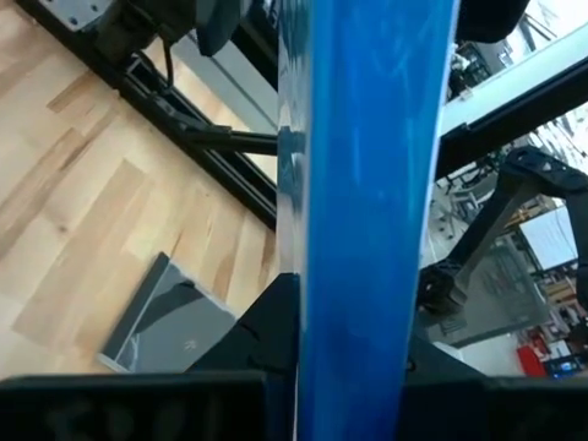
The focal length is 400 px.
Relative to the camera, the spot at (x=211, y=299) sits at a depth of 42.8 centimetres.
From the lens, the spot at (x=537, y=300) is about 194.6 centimetres away.
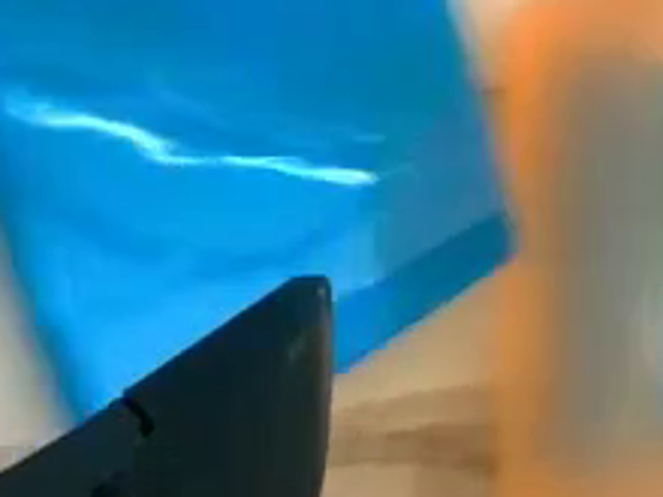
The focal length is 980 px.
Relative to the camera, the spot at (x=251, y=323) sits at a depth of 9.4 centimetres.
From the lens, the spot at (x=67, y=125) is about 21.2 centimetres away.
